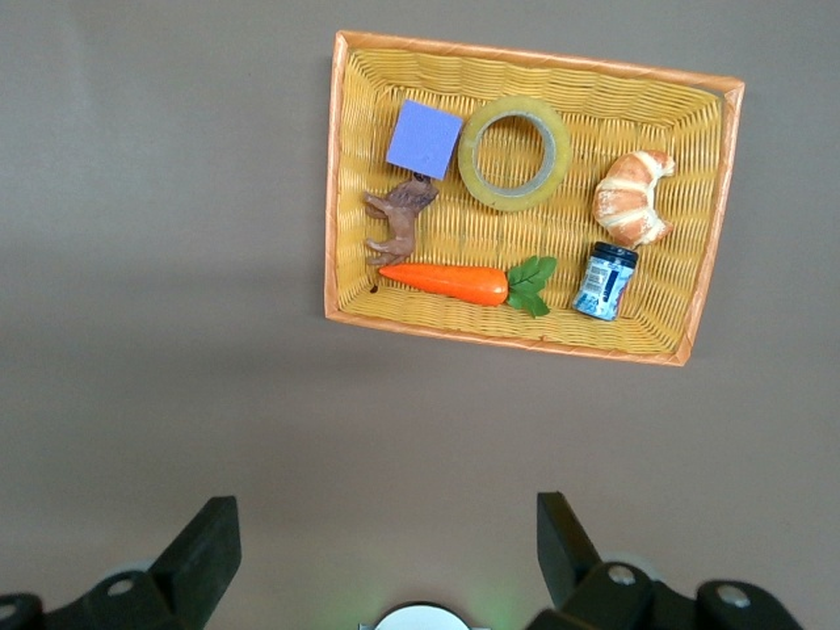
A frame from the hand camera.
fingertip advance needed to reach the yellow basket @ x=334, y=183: 36 centimeters
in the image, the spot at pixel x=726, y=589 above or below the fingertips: below
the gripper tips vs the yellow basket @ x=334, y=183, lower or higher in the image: lower
